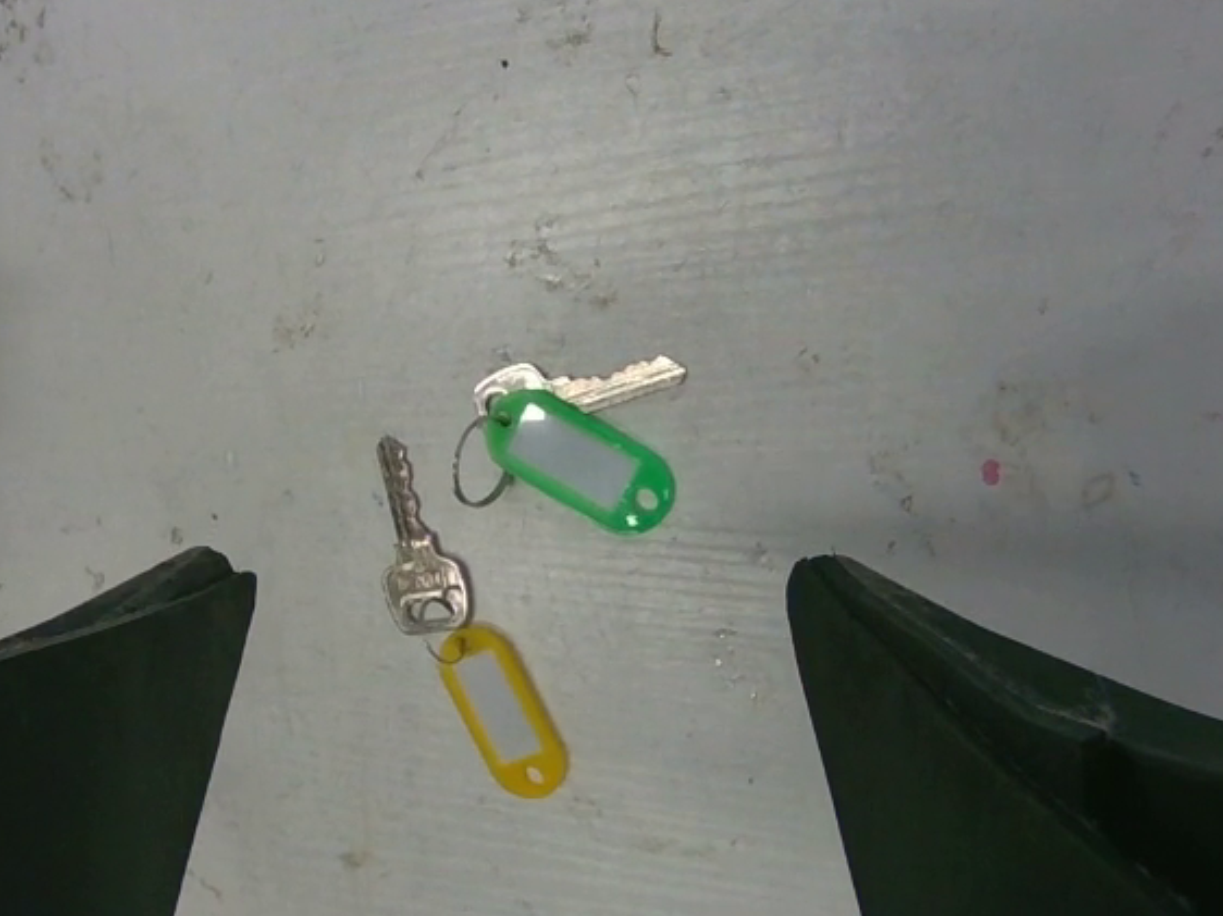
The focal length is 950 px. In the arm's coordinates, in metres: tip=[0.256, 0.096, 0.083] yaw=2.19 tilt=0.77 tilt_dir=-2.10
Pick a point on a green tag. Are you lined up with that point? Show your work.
Green tag: at (562, 451)
Where the gripper would land, going straight down: (645, 465)
Error right in the image: about -0.020 m
Error up in the image: about 0.002 m
Image right, in the arm's axes = (cos(yaw), sin(yaw)) = (cos(2.19), sin(2.19)) = (-0.580, 0.814)
Image up, in the arm's axes = (-sin(yaw), cos(yaw)) = (-0.814, -0.580)
Move = error right * image right + error up * image up = -0.020 * (-0.580, 0.814) + 0.002 * (-0.814, -0.580) = (0.010, -0.017) m
Goal = tip + move = (0.256, 0.096) + (0.010, -0.017) = (0.266, 0.079) m
Distance to move = sqrt(0.010^2 + (-0.017)^2) = 0.01972 m
Lined up (within 0.02 m)? 0.01972 < 0.02, so yes
